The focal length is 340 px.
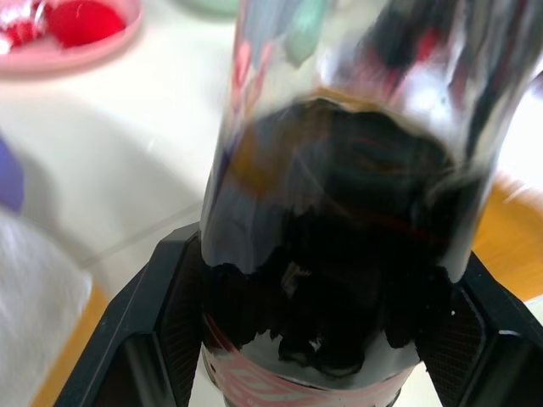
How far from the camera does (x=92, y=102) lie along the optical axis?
28.8 centimetres

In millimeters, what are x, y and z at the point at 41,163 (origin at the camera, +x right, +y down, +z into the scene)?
(-168, -32, 243)

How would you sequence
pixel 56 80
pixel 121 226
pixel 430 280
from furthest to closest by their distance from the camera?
pixel 56 80, pixel 121 226, pixel 430 280

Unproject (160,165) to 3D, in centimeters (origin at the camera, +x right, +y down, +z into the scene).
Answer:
(-8.4, -3.1, 25.5)

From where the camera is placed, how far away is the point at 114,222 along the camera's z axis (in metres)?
0.220

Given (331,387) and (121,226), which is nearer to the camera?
(331,387)

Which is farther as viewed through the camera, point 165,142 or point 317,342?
point 165,142

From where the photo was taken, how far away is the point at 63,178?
0.777ft

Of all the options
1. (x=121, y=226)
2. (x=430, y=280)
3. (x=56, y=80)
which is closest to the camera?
(x=430, y=280)

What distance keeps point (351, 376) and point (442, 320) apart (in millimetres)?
21

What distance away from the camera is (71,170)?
0.242 metres

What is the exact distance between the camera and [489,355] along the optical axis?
0.190 ft

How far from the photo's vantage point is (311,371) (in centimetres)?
6.3

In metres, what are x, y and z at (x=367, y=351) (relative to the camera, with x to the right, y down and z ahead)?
(0.018, 0.027, 0.062)

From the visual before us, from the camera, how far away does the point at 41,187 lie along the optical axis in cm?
23.0

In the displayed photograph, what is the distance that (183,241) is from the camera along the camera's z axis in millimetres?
74

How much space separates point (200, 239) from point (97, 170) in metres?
0.207

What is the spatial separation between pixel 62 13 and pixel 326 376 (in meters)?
0.384

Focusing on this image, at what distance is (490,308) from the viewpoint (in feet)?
0.198

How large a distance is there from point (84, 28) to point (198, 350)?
1.150 ft

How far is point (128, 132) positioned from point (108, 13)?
0.144 metres

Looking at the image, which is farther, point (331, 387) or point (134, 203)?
point (134, 203)
